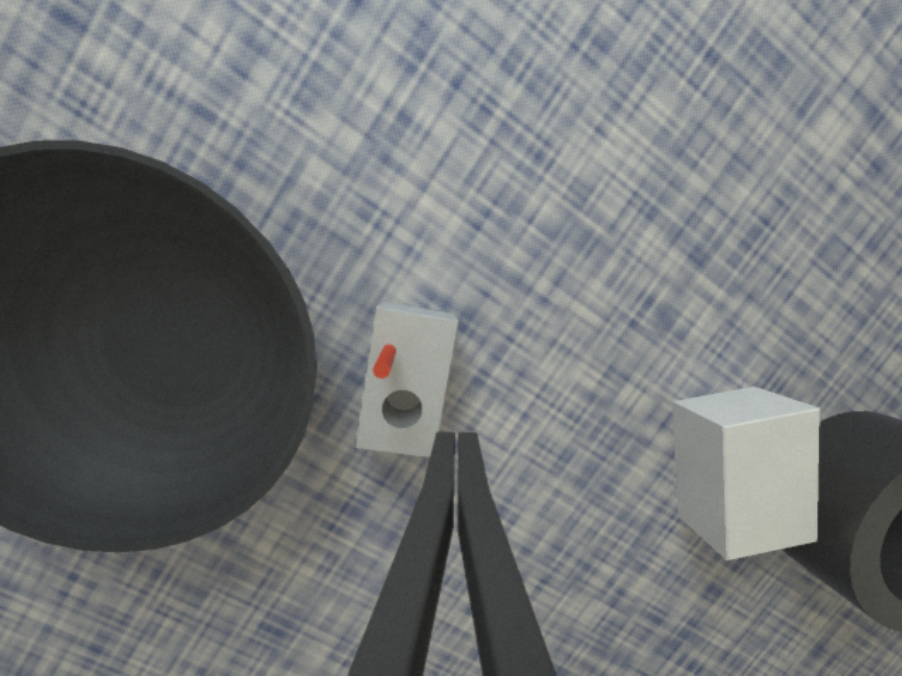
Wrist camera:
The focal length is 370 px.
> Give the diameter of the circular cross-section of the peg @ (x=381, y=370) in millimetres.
6
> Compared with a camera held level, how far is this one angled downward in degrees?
79
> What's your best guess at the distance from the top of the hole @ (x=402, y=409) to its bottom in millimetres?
24
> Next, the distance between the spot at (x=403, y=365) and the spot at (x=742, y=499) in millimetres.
185
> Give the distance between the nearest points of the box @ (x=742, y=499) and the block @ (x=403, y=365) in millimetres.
137
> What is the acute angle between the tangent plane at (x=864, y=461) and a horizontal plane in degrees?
90
